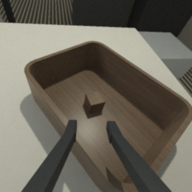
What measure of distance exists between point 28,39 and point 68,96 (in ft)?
0.79

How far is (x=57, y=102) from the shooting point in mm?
240

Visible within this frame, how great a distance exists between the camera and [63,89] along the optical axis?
26.3 cm

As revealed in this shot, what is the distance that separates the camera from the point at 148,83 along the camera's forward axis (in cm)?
23.6

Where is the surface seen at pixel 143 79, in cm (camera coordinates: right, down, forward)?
(8.4, -3.0, 23.8)

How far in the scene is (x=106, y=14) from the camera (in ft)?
5.76

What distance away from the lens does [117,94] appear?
0.28 metres

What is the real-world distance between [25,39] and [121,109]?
0.33 metres

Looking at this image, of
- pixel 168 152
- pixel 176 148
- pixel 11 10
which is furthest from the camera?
pixel 11 10

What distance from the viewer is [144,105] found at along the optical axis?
0.870 ft

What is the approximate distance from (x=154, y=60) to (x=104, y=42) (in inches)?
6.31

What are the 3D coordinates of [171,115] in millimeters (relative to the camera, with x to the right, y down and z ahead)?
(127, 33, 229)

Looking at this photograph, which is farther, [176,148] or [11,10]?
[11,10]

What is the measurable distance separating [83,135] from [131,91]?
0.13 metres

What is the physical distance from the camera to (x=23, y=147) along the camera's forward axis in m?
0.18

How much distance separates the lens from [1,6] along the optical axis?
1.94m

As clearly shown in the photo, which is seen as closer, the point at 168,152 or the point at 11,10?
the point at 168,152
